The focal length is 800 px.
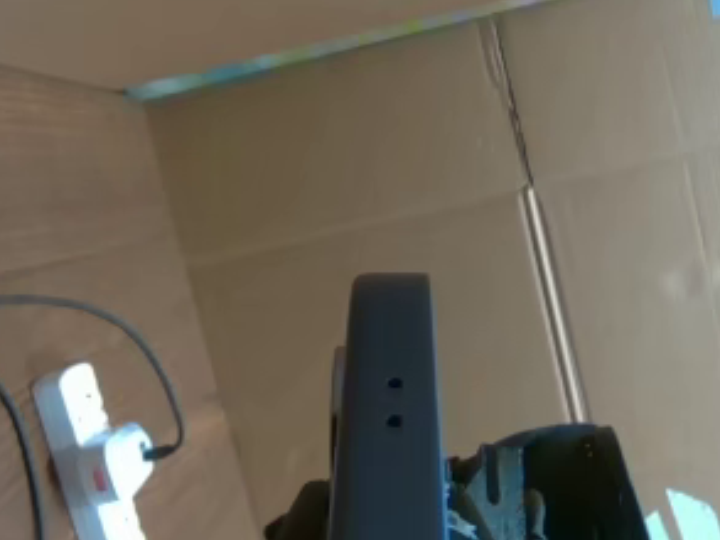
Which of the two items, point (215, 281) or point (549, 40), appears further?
point (215, 281)

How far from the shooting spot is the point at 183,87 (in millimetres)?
986

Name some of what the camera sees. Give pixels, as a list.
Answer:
- dark slab (396, 462)

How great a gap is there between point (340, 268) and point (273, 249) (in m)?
0.09

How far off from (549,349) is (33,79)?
65.1cm

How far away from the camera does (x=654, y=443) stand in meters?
0.99

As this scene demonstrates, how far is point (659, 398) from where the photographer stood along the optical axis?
986 millimetres

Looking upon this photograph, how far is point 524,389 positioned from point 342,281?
265 millimetres

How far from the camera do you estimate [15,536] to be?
1.864 ft

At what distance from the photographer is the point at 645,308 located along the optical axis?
0.97m

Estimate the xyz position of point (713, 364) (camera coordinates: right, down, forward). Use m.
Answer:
(0.440, 0.117, 0.973)

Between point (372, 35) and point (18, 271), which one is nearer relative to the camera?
point (18, 271)

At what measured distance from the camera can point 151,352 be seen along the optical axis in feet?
2.79

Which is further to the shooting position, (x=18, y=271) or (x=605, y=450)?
(x=18, y=271)

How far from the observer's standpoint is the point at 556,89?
942 millimetres

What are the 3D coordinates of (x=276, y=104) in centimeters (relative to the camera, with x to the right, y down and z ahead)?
(-10.1, -20.4, 98.1)

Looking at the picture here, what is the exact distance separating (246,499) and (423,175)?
47.5 centimetres

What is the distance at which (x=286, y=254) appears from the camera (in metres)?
1.01
